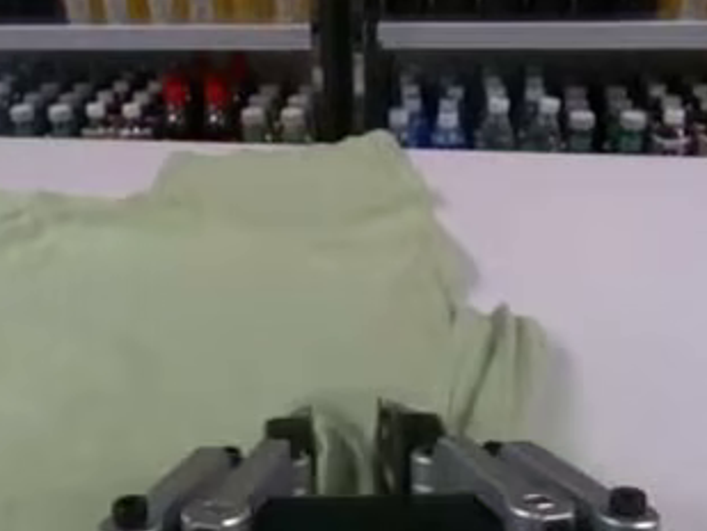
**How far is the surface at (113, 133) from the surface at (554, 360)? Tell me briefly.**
Best guess: 45.5 inches.

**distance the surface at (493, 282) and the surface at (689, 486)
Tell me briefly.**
I'd say 5.7 inches.

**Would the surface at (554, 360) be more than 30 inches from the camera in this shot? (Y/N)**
N

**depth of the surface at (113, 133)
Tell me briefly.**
Around 52.5 inches.

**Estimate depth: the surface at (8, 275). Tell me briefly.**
It's 15.9 inches away.

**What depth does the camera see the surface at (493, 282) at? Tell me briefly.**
Estimated at 15.4 inches.

